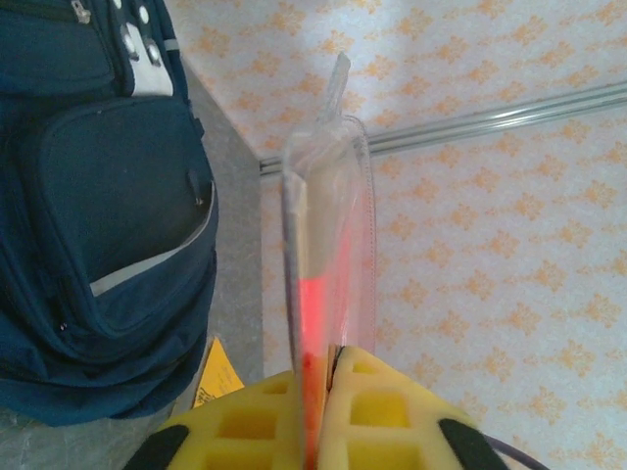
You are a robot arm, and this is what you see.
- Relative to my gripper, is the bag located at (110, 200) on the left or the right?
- left
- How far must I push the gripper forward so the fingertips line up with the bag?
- approximately 6.3 inches
